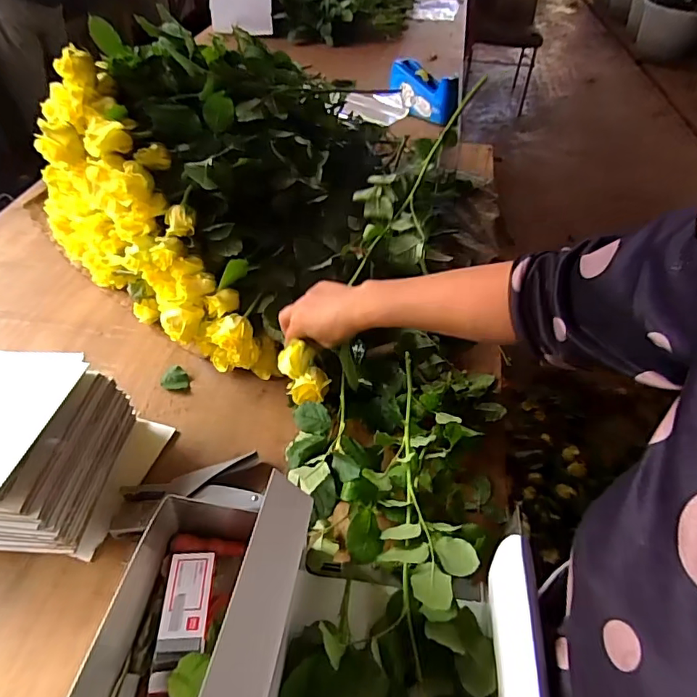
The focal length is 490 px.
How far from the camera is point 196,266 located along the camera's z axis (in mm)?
603

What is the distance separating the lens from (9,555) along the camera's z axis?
0.478 m

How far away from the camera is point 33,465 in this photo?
18.00 inches

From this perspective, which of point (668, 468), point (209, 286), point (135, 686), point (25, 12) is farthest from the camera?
point (25, 12)

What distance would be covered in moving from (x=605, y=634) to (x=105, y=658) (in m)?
0.380

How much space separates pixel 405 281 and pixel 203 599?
0.340 m

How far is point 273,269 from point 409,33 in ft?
4.903

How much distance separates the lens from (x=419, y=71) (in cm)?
116.6

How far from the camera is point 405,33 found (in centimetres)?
169.2

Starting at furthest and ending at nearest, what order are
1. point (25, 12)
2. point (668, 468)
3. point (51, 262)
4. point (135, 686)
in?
point (25, 12) > point (51, 262) > point (135, 686) > point (668, 468)

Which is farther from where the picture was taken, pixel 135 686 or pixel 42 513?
pixel 42 513

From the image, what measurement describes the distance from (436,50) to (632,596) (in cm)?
171.2

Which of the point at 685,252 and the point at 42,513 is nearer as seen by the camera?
the point at 685,252

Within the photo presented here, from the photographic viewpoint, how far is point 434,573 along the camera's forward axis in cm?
39.4

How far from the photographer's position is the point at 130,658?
0.416m

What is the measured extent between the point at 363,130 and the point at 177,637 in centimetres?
76.9

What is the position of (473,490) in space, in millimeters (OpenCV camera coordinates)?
(135, 152, 544)

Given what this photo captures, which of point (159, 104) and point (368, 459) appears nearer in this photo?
point (368, 459)

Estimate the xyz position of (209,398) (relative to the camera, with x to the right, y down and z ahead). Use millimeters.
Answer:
(-175, 61, 621)

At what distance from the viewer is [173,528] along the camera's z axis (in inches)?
18.72

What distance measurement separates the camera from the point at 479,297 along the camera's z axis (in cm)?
43.8

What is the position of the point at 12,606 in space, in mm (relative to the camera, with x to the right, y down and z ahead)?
(-302, 230, 453)

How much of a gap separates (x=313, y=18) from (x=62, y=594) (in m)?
1.780
